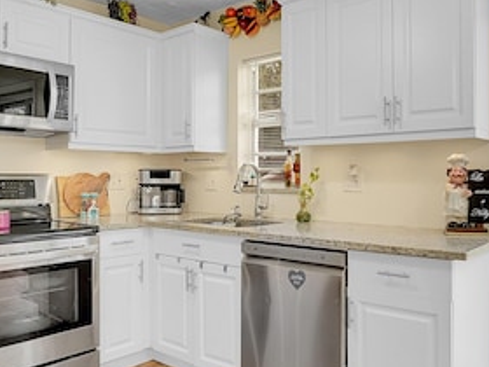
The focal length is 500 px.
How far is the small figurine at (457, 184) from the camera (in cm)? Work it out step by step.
Opposite edges: (457, 153), (457, 223)
True size ≈ 35.1 cm
Apparent size = 223 − 153 = 70 px
Depth = focal length × true size / apparent size = 500 × 35.1 / 70 = 250.7 cm
